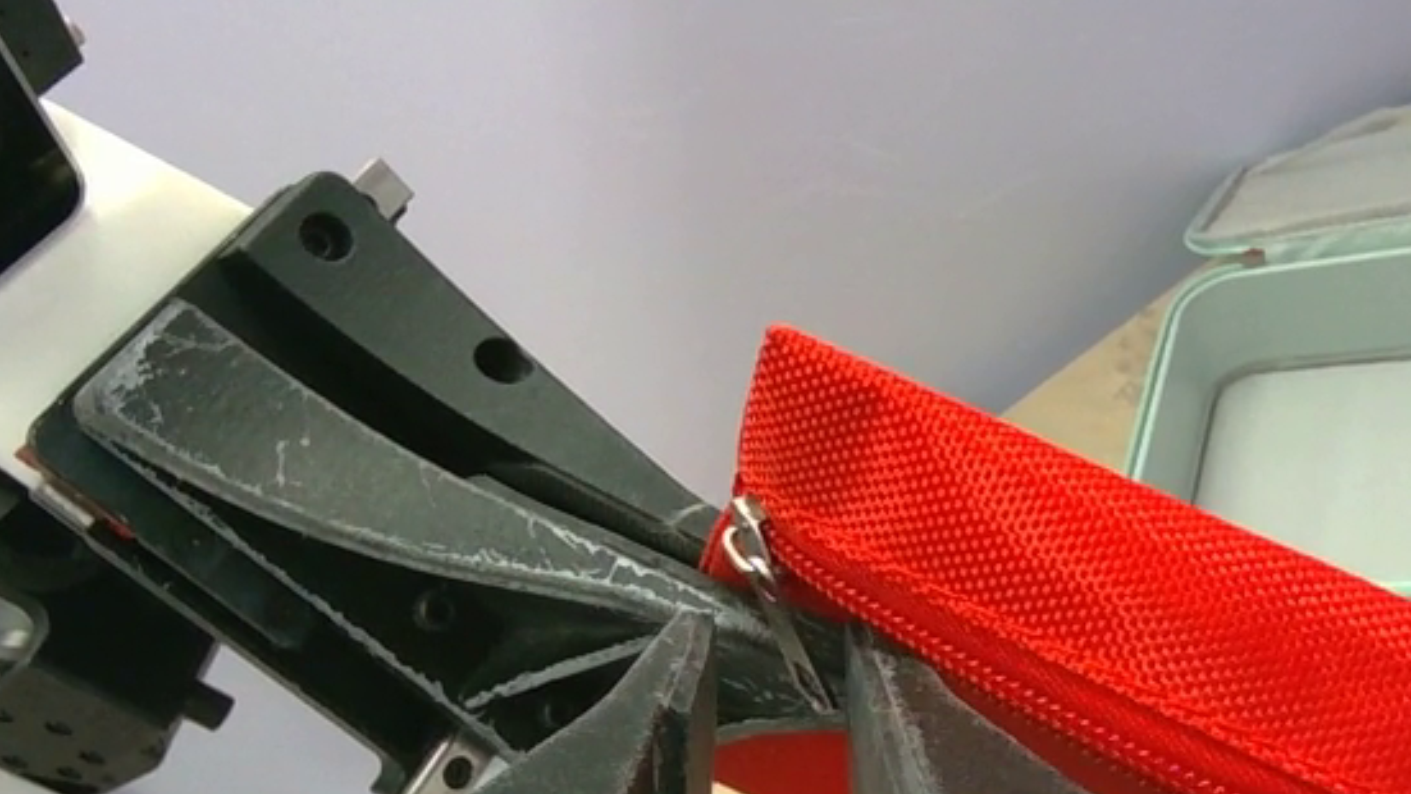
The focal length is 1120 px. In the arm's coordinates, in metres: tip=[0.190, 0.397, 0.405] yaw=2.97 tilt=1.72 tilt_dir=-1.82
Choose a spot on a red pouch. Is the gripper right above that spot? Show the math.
Red pouch: at (1227, 680)
Spot straight below the gripper: (798, 655)
Error right in the picture ≈ 0.051 m
Error up in the picture ≈ -0.026 m
Picture right, in the arm's axes = (cos(yaw), sin(yaw)) = (cos(2.97), sin(2.97)) = (-0.985, 0.171)
Picture up, in the arm's axes = (-sin(yaw), cos(yaw)) = (-0.171, -0.985)
Move = error right · picture right + error up · picture up = 0.051 · (-0.985, 0.171) + (-0.026) · (-0.171, -0.985) = (-0.046, 0.034) m
Goal = tip + move = (0.190, 0.397) + (-0.046, 0.034) = (0.144, 0.431) m
Distance to move = √((-0.046)² + 0.034²) = 0.057 m
Lined up (within 0.02 m)? 0.057 ≥ 0.02, so no
